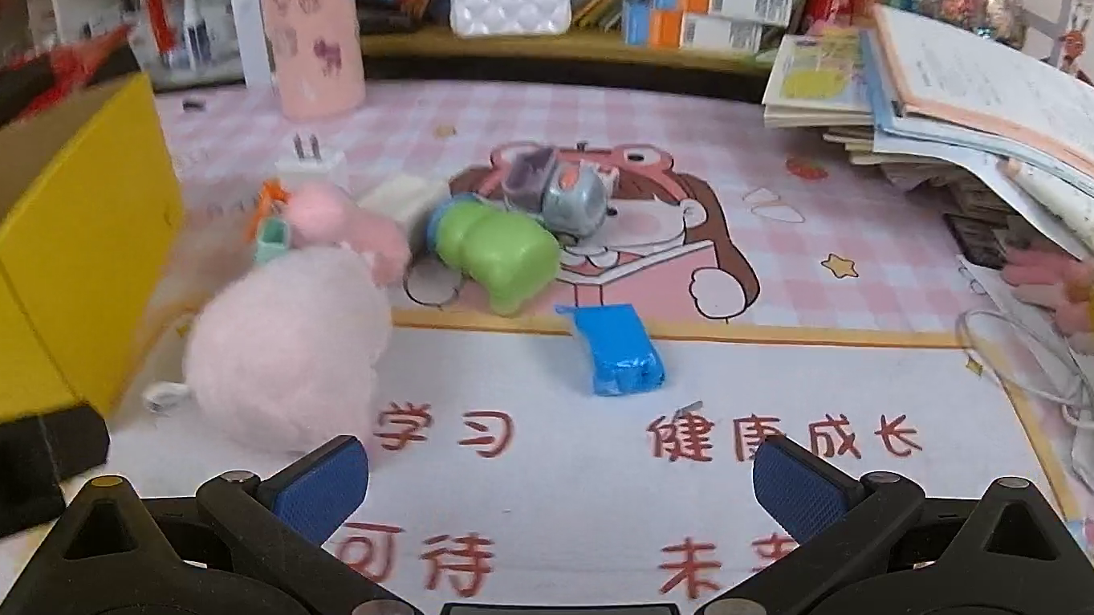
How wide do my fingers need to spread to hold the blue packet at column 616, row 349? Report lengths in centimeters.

It's about 3.0 cm across.

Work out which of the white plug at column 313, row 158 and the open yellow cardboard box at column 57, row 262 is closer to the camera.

The open yellow cardboard box is closer.

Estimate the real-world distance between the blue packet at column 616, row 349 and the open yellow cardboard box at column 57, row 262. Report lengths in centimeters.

About 27.5 cm apart.

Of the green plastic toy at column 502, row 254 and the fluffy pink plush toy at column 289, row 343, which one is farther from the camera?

The green plastic toy is further away.

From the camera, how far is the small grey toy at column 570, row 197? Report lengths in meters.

Approximately 0.342 m.

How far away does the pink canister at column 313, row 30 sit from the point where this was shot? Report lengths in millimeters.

That's 463 mm.

